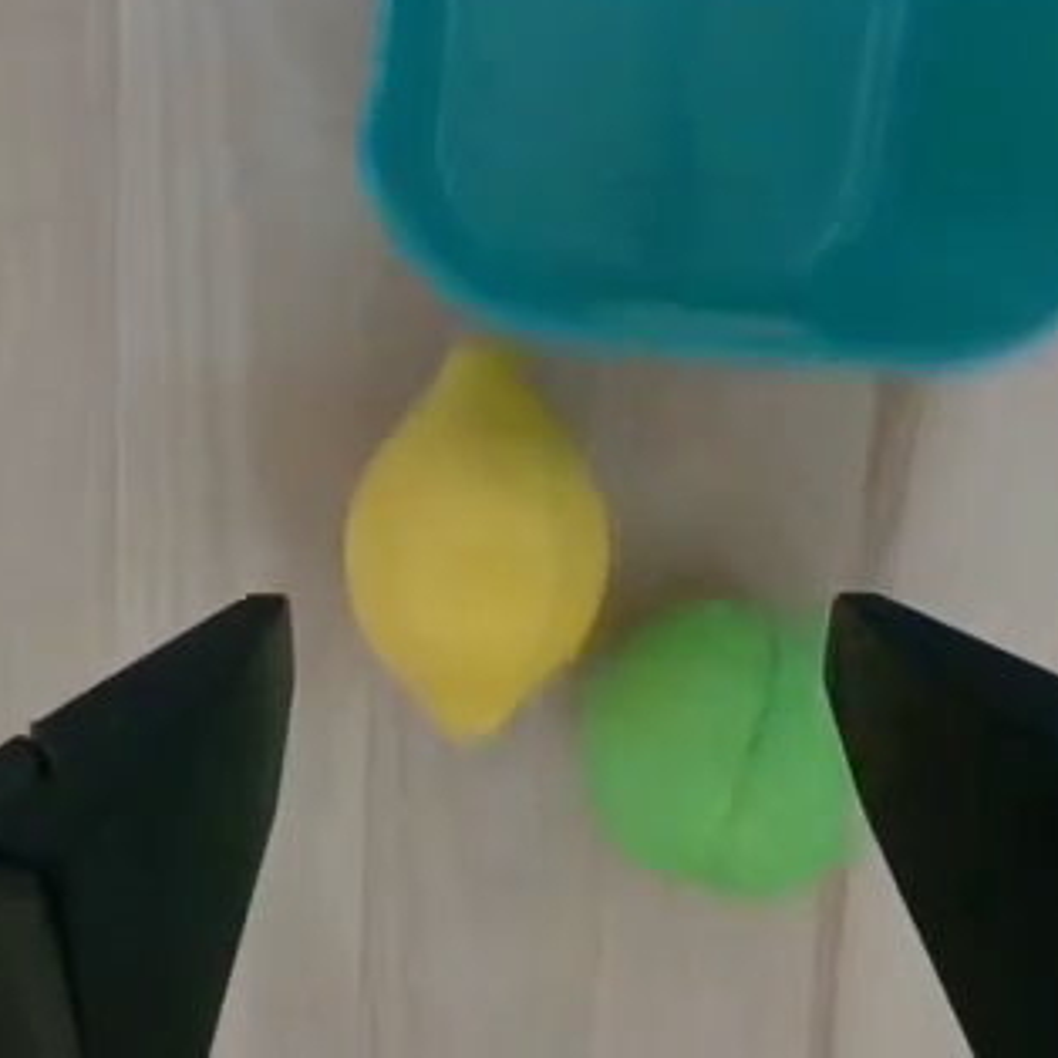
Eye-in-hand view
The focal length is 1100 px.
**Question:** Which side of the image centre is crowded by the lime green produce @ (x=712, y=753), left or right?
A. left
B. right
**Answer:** B. right

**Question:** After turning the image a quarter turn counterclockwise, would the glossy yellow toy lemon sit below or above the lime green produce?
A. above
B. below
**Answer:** B. below

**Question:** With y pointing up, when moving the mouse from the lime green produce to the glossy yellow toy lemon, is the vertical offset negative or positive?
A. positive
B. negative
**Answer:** A. positive

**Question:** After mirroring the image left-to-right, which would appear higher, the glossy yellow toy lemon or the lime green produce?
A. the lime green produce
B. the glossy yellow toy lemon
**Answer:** B. the glossy yellow toy lemon

